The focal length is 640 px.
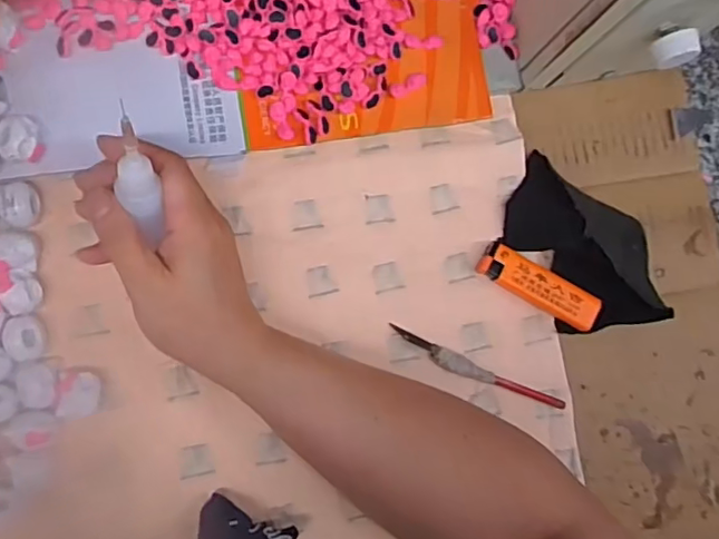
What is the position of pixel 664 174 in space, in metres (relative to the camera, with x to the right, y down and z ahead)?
(0.206, -0.064, 0.439)

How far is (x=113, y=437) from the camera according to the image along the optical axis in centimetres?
34.8

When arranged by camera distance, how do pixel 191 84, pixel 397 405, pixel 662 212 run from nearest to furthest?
pixel 397 405
pixel 191 84
pixel 662 212

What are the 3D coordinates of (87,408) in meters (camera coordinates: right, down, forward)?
(-0.146, 0.075, 0.338)

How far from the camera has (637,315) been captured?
0.405 m

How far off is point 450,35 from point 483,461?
0.260m

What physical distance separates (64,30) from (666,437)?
443mm

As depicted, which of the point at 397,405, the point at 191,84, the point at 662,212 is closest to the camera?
the point at 397,405

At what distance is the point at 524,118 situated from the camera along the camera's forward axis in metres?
0.428

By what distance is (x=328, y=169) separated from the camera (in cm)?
39.6

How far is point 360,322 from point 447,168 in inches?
4.50

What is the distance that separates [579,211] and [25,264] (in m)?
0.332

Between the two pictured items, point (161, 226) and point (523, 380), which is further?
point (523, 380)

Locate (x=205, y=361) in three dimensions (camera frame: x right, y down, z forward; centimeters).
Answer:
(-7.7, 4.6, 31.5)

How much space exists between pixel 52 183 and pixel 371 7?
0.710 feet

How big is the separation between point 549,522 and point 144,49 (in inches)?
13.43

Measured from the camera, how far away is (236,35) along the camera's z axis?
1.216ft

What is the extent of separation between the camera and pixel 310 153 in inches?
15.60

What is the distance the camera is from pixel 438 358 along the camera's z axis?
0.389 m

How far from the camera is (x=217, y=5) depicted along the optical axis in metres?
0.374

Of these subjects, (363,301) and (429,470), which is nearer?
(429,470)

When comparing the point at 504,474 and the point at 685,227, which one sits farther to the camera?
the point at 685,227

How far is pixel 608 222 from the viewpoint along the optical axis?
0.410 m
